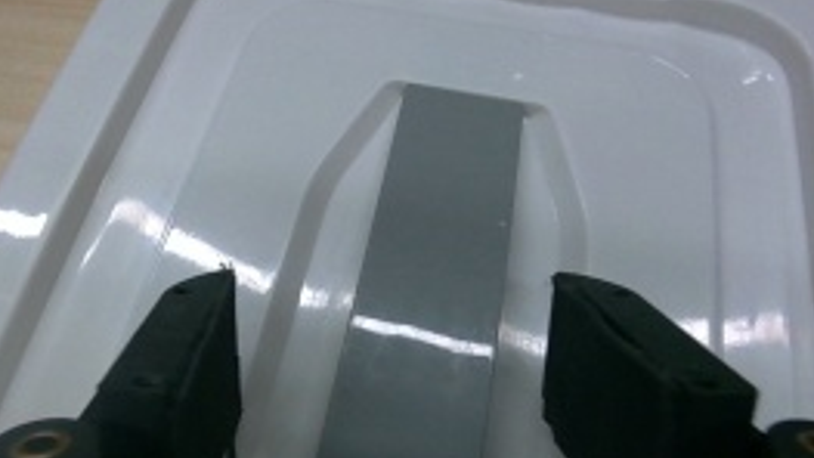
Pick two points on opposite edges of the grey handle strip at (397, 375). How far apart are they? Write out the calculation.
Physical size ~ 2.6 cm
Opposite edges: (337, 363), (489, 394)
Size in pixels = sqrt((489 - 337)**2 + (394 - 363)**2) = 155 px
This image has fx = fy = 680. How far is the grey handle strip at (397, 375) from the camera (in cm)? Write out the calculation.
Distance = focal length * physical size / size in pixels = 680 * 2.6 / 155 = 11.4 cm
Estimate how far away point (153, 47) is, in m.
0.15
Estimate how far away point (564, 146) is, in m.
0.14
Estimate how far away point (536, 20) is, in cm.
15.2
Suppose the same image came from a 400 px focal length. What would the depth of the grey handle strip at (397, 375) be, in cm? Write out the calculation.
Distance = focal length * physical size / size in pixels = 400 * 2.6 / 155 = 6.7 cm
